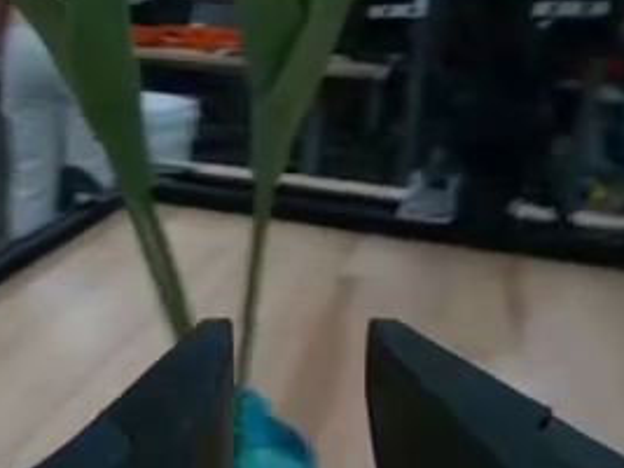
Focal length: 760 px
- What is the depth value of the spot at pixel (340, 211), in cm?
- 78.8 centimeters.
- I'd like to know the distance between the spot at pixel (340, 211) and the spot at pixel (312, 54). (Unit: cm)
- Estimated: 62.8 centimeters.
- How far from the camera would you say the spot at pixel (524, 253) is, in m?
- About 0.751 meters from the camera.
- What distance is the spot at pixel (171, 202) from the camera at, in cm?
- Its depth is about 80.9 centimeters.
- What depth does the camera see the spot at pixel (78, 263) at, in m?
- Looks like 0.634 meters.
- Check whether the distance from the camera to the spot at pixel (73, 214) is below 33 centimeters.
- No
